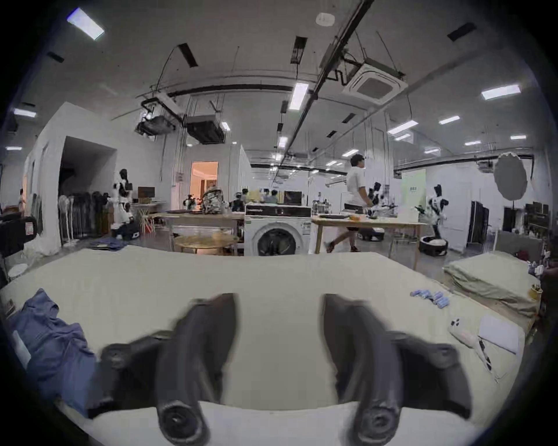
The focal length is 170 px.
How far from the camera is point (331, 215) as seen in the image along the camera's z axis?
173.6 centimetres

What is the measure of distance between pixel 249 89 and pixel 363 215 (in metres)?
6.151

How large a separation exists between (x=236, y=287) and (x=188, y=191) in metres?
6.438

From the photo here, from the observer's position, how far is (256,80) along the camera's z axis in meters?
3.804

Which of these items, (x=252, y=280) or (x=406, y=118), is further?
(x=406, y=118)

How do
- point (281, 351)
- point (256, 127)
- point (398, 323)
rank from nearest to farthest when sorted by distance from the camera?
1. point (281, 351)
2. point (398, 323)
3. point (256, 127)

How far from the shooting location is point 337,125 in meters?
7.512

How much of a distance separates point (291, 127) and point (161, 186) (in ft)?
23.002

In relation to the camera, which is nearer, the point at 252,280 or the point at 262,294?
the point at 262,294

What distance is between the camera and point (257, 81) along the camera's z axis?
12.557 feet

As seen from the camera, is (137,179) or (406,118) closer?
(137,179)

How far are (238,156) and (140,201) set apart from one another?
3.863 meters

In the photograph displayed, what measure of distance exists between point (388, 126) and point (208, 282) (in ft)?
27.082

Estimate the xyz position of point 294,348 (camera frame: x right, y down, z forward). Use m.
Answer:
(0.035, 0.284, 0.301)

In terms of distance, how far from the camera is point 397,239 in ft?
12.791

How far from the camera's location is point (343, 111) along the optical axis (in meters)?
5.966

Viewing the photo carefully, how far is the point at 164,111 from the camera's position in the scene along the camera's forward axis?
12.610ft

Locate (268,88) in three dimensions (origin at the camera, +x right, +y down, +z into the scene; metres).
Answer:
(-0.249, -3.268, 3.138)

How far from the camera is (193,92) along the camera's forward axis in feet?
9.651

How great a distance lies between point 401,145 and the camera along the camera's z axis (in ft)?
21.606

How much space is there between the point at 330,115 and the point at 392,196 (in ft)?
15.266

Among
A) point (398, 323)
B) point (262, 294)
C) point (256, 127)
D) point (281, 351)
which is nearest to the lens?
point (281, 351)

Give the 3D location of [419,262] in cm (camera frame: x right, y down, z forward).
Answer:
(252.1, 71.2, 221.3)
